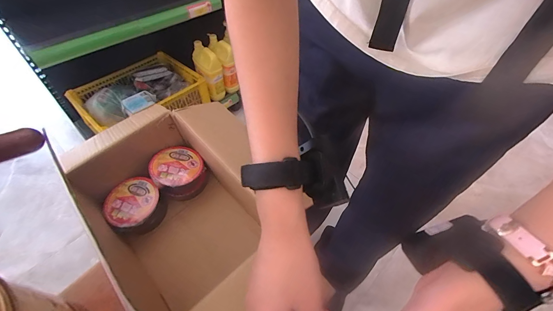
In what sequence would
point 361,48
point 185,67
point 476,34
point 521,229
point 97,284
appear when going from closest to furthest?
point 521,229 < point 476,34 < point 361,48 < point 97,284 < point 185,67

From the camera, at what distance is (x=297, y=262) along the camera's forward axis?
23.0 cm

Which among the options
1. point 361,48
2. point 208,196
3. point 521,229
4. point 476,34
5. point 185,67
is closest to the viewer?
point 521,229

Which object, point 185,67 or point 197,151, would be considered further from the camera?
point 185,67

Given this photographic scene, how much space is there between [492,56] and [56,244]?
118.0cm

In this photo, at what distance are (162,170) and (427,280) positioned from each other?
44.1 centimetres

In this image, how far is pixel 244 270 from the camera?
0.34 m

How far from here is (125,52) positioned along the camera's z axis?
1.15 meters

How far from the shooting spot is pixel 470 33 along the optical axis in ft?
1.00

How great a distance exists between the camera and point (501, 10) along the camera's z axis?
0.930 feet

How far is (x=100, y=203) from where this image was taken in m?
0.49

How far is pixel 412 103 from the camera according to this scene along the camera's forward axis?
1.307 feet

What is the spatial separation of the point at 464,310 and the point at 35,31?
127.4cm

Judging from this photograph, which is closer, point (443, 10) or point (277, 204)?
point (277, 204)

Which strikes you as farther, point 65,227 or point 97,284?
point 65,227

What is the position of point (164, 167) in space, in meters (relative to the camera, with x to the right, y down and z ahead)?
(-0.206, 0.022, 0.512)

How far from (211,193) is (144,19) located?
0.63 m

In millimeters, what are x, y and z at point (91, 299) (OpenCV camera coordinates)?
(-300, 234, 451)

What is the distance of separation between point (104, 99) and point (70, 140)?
1.267 feet

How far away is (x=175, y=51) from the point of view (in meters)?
1.17

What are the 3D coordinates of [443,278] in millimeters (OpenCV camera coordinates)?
(130, 96, 216)

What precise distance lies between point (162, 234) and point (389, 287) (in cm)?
75.6

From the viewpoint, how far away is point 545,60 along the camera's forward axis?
28.1 centimetres
